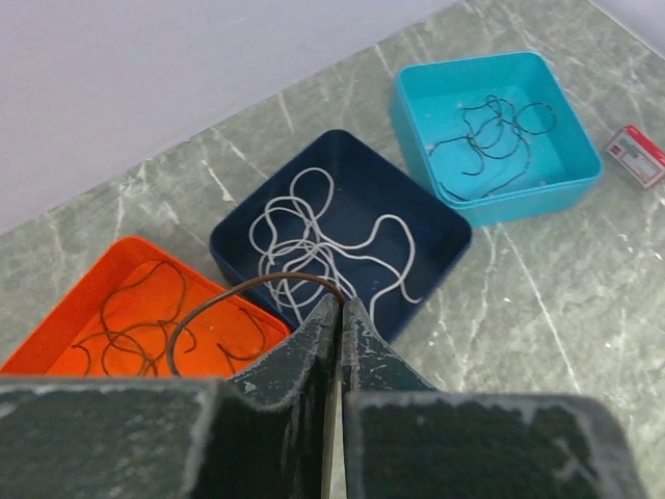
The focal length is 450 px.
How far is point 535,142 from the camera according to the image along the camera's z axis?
1.714 ft

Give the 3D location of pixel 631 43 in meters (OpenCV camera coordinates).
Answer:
(0.425, -0.293, 0.605)

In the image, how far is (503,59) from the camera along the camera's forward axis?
513mm

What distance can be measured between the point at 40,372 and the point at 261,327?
19.0cm

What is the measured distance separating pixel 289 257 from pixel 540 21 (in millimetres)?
503

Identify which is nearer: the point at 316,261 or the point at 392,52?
the point at 316,261

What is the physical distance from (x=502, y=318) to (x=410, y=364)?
0.345 ft

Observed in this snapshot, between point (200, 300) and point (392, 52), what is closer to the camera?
point (200, 300)

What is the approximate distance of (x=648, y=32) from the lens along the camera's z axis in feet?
2.103

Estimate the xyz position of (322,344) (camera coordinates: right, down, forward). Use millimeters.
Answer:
(-2, 21, 100)

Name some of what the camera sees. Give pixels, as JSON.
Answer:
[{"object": "thin brownish-red cable", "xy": [261, 279]}]

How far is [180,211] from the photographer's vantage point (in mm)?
479

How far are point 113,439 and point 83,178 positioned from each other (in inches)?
20.14

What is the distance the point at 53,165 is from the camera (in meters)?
0.445

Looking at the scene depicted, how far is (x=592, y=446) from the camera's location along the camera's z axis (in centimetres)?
3.0

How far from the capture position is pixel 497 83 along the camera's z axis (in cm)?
54.7

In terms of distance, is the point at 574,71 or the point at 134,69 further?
the point at 574,71

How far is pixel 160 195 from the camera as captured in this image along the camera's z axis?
1.595 feet
